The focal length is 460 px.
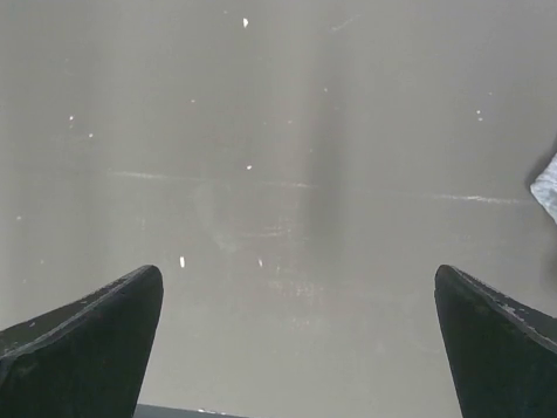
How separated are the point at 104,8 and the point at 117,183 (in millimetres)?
134

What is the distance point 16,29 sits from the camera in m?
0.374

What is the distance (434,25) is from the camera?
316 millimetres

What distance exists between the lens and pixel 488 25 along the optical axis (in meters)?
0.309

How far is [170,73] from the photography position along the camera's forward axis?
353 millimetres

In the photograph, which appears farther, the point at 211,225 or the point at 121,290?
the point at 211,225

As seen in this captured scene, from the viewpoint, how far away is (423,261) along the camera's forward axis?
1.069ft

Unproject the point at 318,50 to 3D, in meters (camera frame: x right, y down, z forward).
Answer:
(0.030, -0.115, 0.332)

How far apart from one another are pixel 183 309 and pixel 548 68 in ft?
1.047

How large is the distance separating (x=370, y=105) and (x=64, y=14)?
0.248 metres

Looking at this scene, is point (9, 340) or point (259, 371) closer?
point (9, 340)

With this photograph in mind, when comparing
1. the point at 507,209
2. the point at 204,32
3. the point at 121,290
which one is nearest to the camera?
the point at 121,290

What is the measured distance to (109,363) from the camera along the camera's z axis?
111 mm

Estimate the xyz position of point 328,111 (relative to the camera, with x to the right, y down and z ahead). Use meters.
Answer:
(0.036, -0.071, 0.333)

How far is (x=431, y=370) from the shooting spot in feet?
1.079

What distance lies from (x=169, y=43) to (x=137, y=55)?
27 mm

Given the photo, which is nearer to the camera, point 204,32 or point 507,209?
point 507,209

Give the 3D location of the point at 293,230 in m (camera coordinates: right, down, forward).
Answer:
(0.011, 0.016, 0.342)

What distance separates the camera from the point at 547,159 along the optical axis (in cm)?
30.6

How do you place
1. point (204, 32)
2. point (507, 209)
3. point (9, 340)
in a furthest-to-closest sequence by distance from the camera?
point (204, 32) → point (507, 209) → point (9, 340)

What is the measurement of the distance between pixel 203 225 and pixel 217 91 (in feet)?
0.331

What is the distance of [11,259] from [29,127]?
10.9 cm

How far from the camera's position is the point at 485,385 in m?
0.105
